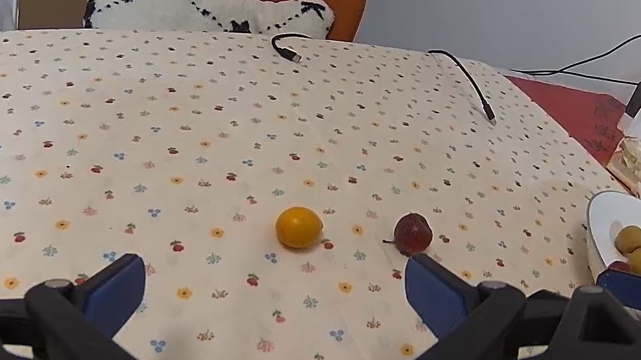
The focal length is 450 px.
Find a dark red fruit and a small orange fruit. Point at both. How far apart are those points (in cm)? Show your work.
Dark red fruit: pixel (413, 233), depth ≈ 26.1 cm
Small orange fruit: pixel (298, 227), depth ≈ 24.6 cm
Difference in the image plane ≈ 7.1 cm
Depth difference = 26.1 - 24.6 = 1.5 cm
Distance = √(difference in the image plane² + depth difference²) = √(7.1² + 1.5²) = 7.3 cm
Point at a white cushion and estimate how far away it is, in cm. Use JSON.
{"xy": [210, 7], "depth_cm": 80.0}
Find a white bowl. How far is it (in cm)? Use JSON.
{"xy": [603, 227], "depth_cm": 31.1}
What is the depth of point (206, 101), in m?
0.368
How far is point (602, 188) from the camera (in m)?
0.407
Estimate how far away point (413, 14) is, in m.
1.502
